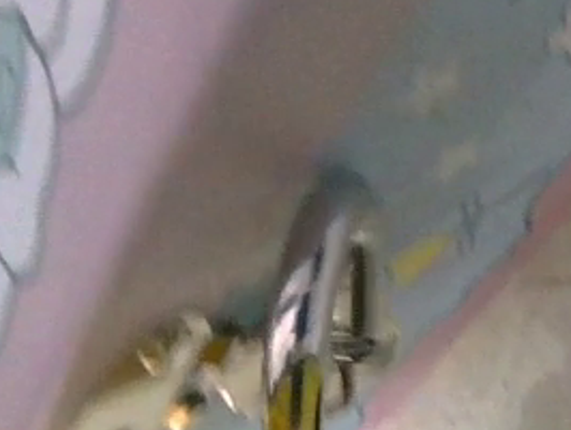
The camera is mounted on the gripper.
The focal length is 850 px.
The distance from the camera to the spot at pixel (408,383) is 6 in.
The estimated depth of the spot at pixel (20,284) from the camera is 3 in.
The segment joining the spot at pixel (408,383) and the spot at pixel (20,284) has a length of 3 in.
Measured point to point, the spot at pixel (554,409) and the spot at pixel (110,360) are 3 in apart.
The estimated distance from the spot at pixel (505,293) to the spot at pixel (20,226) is 3 in.
